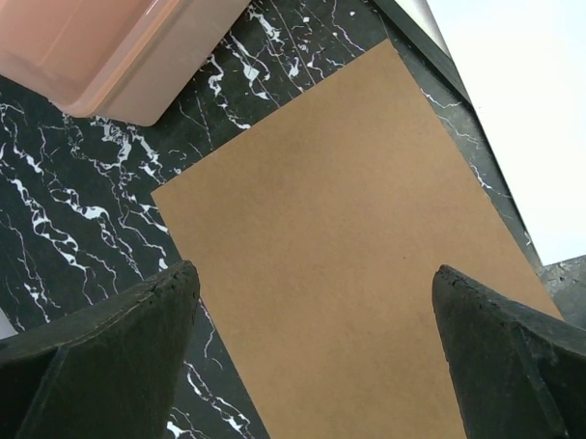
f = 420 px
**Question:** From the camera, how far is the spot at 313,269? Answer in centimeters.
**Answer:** 42.0 centimeters

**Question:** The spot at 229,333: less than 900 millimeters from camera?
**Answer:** Yep

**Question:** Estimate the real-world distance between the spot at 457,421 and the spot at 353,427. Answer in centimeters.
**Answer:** 9.8 centimeters

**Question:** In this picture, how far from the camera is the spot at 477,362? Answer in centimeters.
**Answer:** 10.4 centimeters

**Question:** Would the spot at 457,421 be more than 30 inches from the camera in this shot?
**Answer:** Nope

